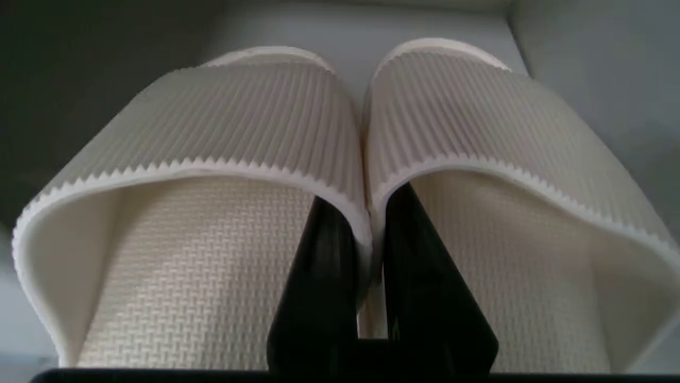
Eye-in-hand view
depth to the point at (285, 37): 33.0cm.
